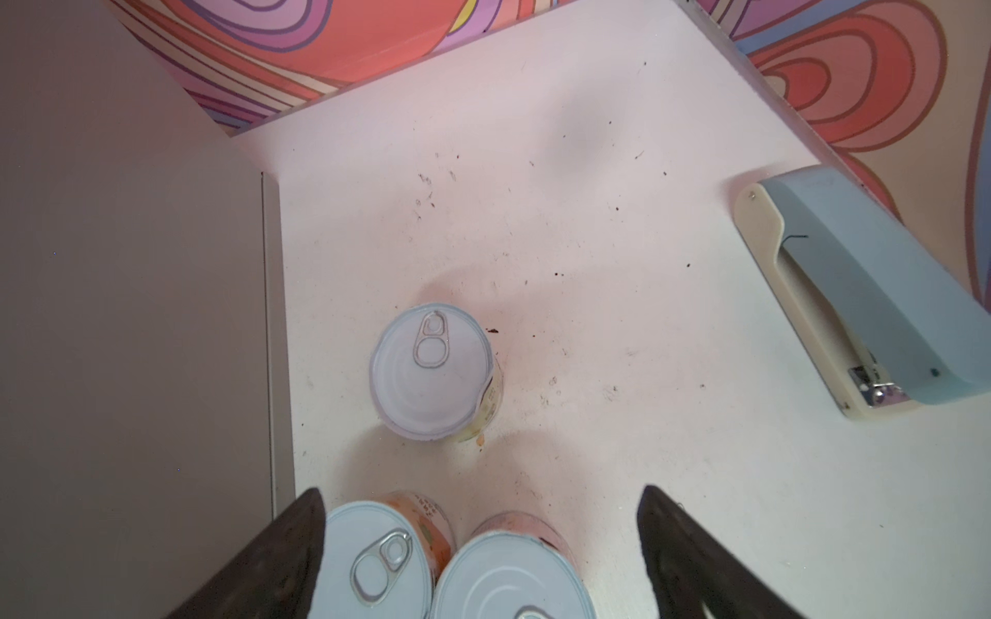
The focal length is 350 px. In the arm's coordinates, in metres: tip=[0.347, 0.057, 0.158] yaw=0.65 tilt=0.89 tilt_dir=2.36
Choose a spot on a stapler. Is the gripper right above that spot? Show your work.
Stapler: at (800, 224)
Going straight down, the gripper lands at: (512, 484)
Error right in the image ≈ 0.188 m
Error up in the image ≈ 0.137 m
Image right, in the arm's axes = (cos(yaw), sin(yaw)) = (cos(0.65), sin(0.65)) = (0.796, 0.605)
Image up, in the arm's axes = (-sin(yaw), cos(yaw)) = (-0.605, 0.796)
Move = error right * image right + error up * image up = 0.188 * (0.796, 0.605) + 0.137 * (-0.605, 0.796) = (0.067, 0.223) m
New position = tip + move = (0.347, 0.057) + (0.067, 0.223) = (0.414, 0.280) m
Length of the move = sqrt(0.067^2 + 0.223^2) = 0.233 m
Lined up (within 0.02 m)? 0.233 >= 0.02, so no
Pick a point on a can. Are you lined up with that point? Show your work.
Can: at (435, 370)
Going straight down, the gripper lands at: (512, 484)
Error right in the image ≈ -0.037 m
Error up in the image ≈ 0.058 m
Image right, in the arm's axes = (cos(yaw), sin(yaw)) = (cos(0.65), sin(0.65)) = (0.796, 0.605)
Image up, in the arm's axes = (-sin(yaw), cos(yaw)) = (-0.605, 0.796)
Move = error right * image right + error up * image up = -0.037 * (0.796, 0.605) + 0.058 * (-0.605, 0.796) = (-0.065, 0.024) m
New position = tip + move = (0.347, 0.057) + (-0.065, 0.024) = (0.282, 0.081) m
Length of the move = sqrt((-0.065)^2 + 0.024^2) = 0.069 m
Lined up (within 0.02 m)? 0.069 >= 0.02, so no
